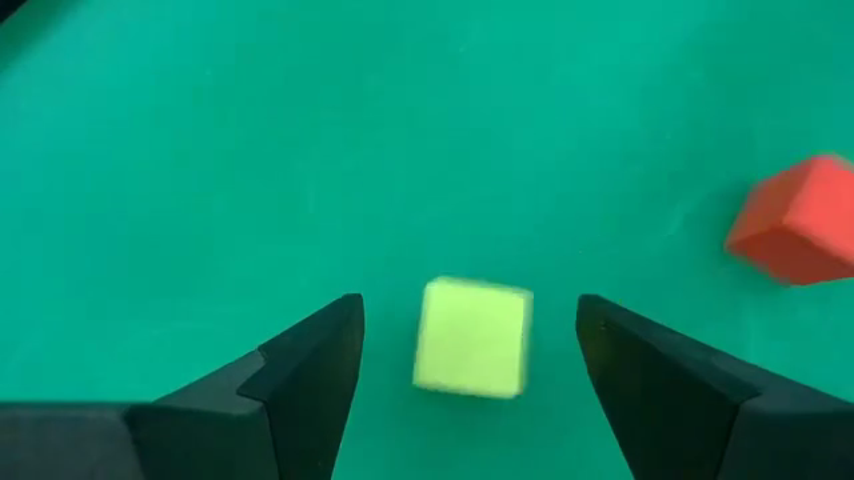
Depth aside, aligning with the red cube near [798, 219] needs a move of 103 mm to the right and 18 mm up.
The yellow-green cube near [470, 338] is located 18 mm from the end effector's fingertips.
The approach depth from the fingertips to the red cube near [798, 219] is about 30 mm.
